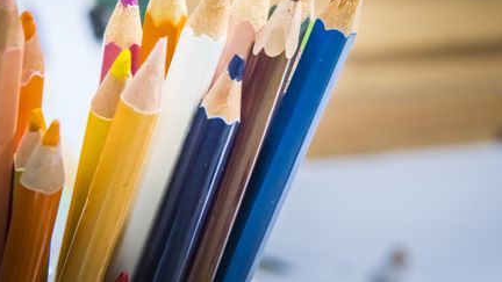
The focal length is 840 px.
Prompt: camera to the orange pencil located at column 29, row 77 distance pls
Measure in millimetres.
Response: 186 millimetres.

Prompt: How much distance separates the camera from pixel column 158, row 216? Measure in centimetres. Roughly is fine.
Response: 19 centimetres.

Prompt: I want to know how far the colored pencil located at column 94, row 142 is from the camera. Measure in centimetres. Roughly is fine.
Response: 19 centimetres.

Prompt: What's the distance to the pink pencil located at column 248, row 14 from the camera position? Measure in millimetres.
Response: 187 millimetres.

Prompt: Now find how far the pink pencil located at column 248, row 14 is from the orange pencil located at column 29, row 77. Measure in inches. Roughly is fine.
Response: 2 inches.

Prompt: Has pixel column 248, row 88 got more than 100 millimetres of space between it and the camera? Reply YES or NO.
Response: YES.

